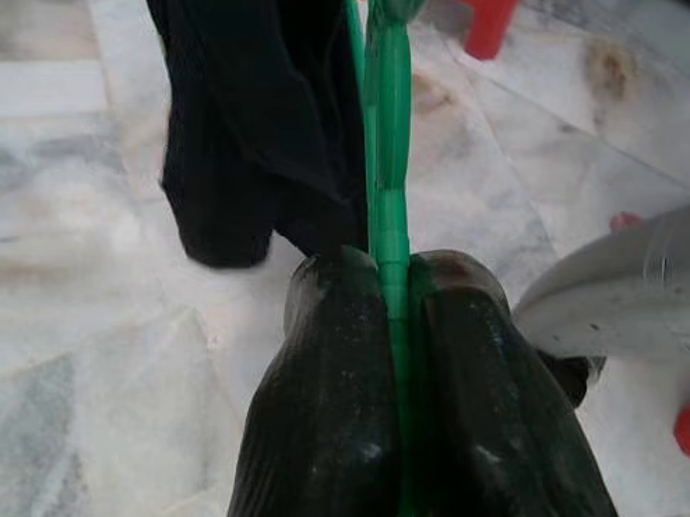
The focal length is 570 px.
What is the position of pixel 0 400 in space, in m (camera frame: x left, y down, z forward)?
(0.453, 0.186, 0.747)

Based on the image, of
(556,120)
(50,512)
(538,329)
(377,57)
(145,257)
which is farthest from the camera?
(556,120)

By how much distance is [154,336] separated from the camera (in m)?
0.805

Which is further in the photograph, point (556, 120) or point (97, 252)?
point (556, 120)

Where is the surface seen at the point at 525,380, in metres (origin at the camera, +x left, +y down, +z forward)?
(-0.020, 0.014, 0.063)

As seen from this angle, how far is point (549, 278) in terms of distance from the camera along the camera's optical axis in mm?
440

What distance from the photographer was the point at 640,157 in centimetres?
104.9

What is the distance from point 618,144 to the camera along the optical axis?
1054 millimetres

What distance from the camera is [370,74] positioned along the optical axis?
9.1cm

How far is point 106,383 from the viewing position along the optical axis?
77.2cm

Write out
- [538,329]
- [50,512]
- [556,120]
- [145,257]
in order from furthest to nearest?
[556,120], [145,257], [50,512], [538,329]

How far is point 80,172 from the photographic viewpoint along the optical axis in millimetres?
885

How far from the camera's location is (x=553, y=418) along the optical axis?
0.061 meters

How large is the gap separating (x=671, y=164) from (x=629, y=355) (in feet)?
2.654

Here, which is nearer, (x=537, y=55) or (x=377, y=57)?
(x=377, y=57)

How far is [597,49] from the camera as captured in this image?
45.13 inches

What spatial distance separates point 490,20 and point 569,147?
27.8 cm

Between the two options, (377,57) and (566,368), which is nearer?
(377,57)

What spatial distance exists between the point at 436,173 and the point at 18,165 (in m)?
0.680

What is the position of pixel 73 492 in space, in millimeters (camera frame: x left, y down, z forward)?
(342, 294, 719)

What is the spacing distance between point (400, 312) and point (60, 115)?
99.2 cm

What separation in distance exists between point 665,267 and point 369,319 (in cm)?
33.1
